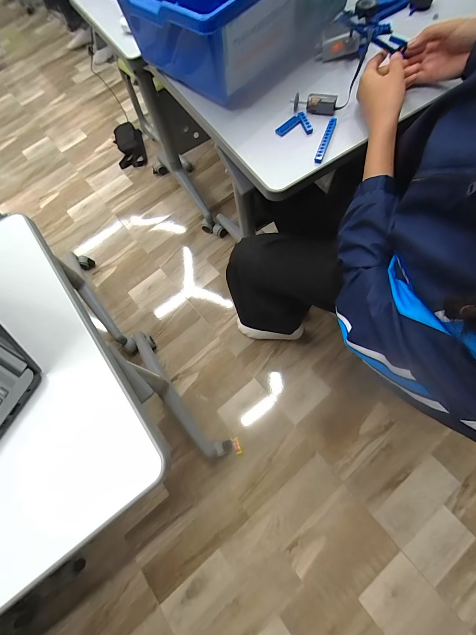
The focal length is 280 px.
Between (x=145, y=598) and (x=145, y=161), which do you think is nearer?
(x=145, y=598)

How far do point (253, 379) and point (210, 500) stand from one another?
376mm

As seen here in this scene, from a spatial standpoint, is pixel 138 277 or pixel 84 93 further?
pixel 84 93

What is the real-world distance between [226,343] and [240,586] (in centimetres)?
68.1

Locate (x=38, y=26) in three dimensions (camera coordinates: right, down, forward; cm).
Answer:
(-132.5, -193.3, 184.4)

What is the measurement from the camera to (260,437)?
884 mm

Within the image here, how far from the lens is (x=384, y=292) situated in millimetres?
364

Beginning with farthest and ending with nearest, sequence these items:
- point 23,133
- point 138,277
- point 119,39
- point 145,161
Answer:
point 23,133 → point 145,161 → point 138,277 → point 119,39

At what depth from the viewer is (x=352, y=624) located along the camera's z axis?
71.7 centimetres

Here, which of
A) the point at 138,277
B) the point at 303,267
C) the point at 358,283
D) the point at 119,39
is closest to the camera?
the point at 358,283

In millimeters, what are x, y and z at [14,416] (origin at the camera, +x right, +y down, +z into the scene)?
(-274, 121, 340)

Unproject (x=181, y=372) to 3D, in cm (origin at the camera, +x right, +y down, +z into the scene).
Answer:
(-20.0, 19.4, 98.7)

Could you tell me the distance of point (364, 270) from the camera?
0.409 metres

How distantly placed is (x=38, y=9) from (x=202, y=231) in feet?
6.938

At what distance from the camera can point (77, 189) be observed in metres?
1.290

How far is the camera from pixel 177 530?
798 millimetres

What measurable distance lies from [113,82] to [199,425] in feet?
5.967

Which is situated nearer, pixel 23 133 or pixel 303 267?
pixel 303 267

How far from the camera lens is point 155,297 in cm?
113.4

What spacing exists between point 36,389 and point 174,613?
806 mm

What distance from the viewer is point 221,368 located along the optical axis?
96.8 centimetres

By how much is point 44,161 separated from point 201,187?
0.853 m

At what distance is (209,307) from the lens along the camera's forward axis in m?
1.036
